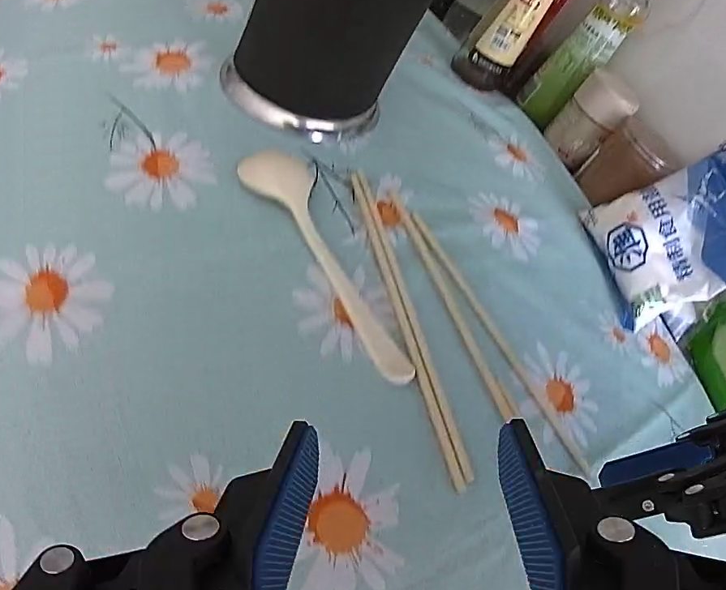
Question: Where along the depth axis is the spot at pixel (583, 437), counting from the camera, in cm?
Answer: I'd estimate 26.2 cm.

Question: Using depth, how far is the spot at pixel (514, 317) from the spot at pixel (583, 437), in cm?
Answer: 8.4 cm

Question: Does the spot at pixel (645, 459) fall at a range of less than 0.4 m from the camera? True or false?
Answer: True

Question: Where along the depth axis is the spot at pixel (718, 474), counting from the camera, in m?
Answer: That's 0.140 m.

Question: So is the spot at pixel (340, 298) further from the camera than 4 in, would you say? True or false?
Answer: True

